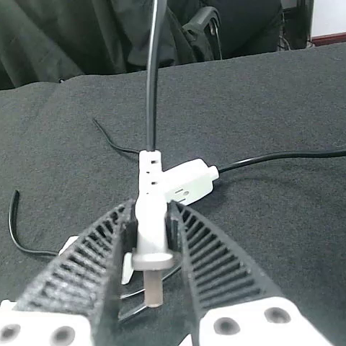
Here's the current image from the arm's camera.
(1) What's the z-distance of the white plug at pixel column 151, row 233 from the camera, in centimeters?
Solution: Somewhere near 12.5 centimeters.
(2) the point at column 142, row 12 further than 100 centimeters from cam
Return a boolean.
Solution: false
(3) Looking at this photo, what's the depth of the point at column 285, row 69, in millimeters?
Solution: 352 millimeters.
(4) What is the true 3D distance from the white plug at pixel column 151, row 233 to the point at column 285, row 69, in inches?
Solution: approx 11.6 inches
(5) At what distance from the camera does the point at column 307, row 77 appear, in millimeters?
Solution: That's 332 millimeters.
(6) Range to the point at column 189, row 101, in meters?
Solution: 0.359 meters from the camera.
